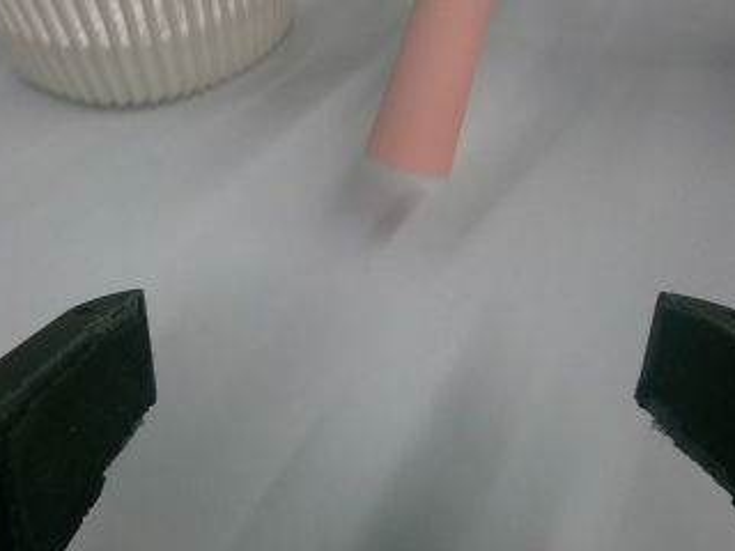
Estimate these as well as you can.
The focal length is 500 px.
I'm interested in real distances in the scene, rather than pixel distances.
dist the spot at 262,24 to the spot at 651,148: 0.193 m
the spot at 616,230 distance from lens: 0.206 m
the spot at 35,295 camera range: 0.164 m
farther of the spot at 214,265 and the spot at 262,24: The spot at 262,24
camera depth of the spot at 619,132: 0.245 m
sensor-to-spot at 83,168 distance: 0.200 m
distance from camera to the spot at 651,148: 0.239 m
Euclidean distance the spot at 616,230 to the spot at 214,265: 0.160 m
